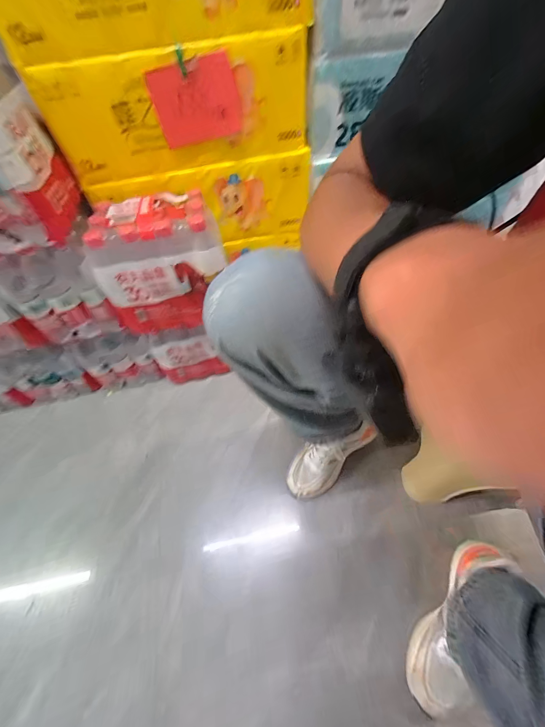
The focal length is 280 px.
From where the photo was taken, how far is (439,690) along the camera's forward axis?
0.411 meters

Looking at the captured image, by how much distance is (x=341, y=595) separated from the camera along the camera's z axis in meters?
0.539

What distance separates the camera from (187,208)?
0.540m

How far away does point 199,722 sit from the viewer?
17.15 inches

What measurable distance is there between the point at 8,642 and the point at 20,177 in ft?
2.763

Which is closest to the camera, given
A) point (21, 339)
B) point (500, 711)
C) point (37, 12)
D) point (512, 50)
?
point (512, 50)

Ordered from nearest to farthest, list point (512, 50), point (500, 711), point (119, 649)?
point (512, 50) < point (500, 711) < point (119, 649)

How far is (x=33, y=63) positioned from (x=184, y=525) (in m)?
0.934

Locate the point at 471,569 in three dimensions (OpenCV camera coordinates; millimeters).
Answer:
(341, 353, 476)

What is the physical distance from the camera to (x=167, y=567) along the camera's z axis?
1.899ft

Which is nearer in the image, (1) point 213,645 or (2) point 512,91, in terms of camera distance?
(2) point 512,91

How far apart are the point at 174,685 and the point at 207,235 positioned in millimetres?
785

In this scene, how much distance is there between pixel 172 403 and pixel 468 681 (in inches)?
30.03

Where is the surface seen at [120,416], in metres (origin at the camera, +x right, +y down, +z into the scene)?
(-0.425, 0.148, 0.775)

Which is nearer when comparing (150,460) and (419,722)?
(419,722)

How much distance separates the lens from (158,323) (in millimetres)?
640

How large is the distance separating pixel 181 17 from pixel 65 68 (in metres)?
0.222

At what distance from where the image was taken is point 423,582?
529 millimetres

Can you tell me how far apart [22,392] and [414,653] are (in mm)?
1084

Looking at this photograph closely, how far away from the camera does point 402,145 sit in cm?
24.3

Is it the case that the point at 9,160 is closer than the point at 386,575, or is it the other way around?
the point at 9,160

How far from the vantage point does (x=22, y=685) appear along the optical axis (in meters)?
0.499

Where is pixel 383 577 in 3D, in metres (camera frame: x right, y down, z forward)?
(0.219, 0.421, 0.546)
